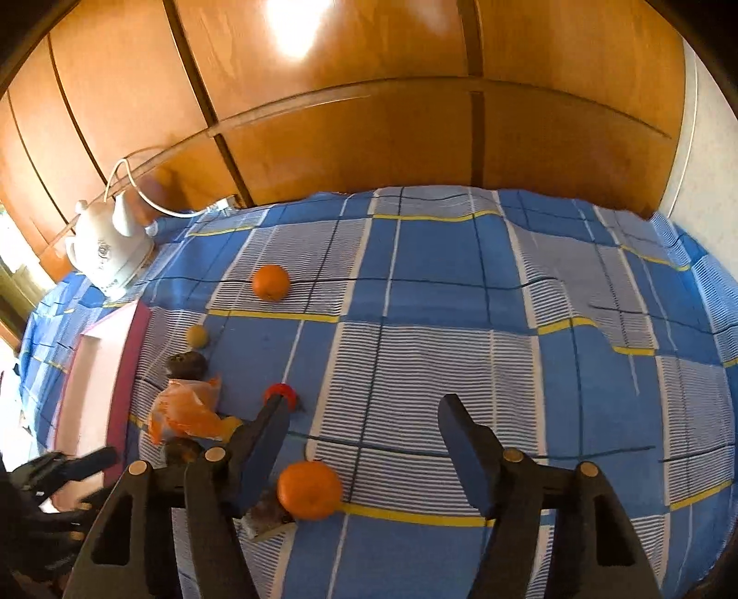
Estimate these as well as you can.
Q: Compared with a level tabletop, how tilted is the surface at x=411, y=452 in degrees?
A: Approx. 0 deg
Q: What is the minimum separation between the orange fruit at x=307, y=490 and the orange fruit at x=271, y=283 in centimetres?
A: Approx. 16.9 cm
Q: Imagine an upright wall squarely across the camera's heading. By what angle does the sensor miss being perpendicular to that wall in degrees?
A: Approx. 40 deg
